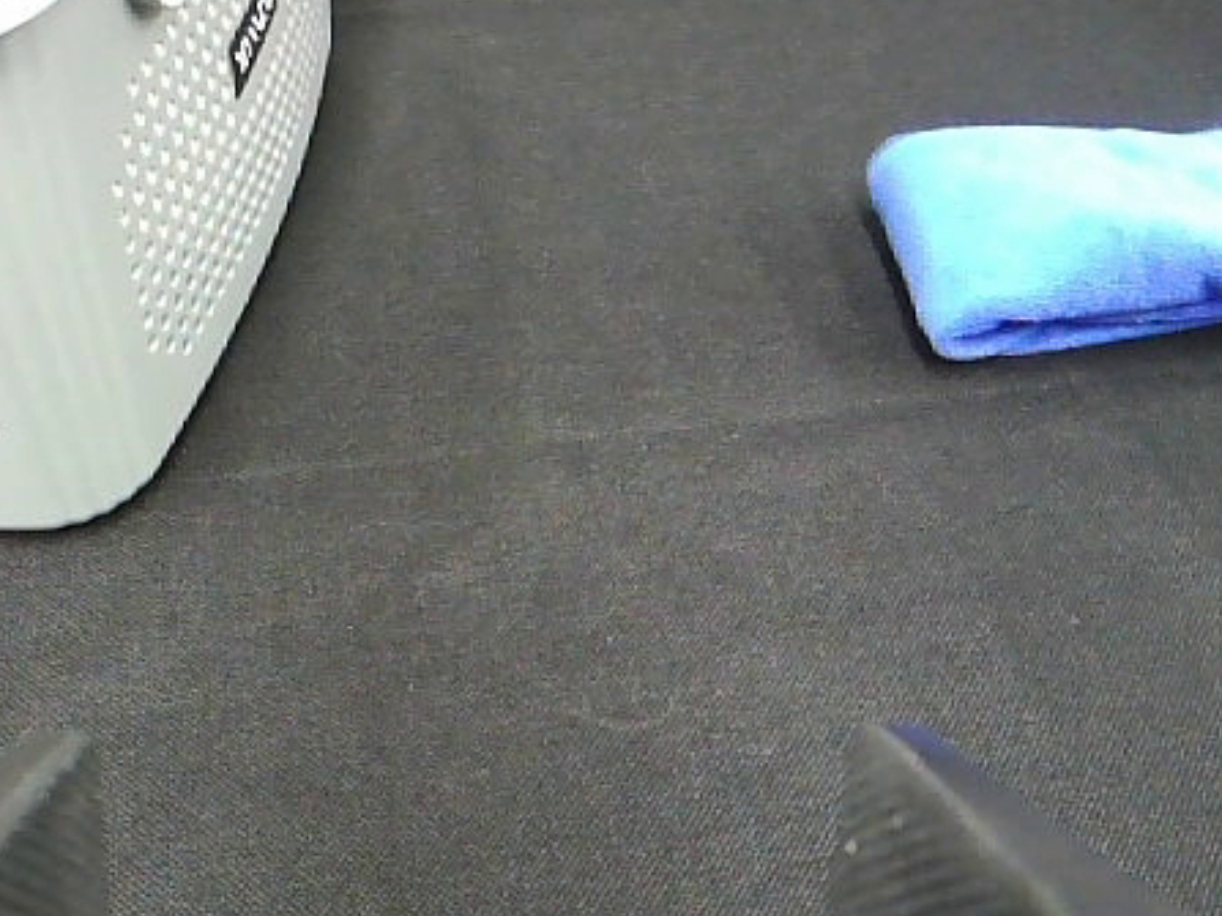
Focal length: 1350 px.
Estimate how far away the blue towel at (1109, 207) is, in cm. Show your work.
Real size ~ 8.1 cm
Edges: (1104, 128), (1119, 338)
Apparent size = sqrt((1119 - 1104)**2 + (338 - 128)**2) = 211 px
Distance from the camera = focal length * real size / apparent size = 1350 * 8.1 / 211 = 51.8 cm
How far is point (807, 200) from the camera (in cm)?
56.4
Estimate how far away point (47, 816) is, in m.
0.105
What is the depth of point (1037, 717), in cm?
40.7
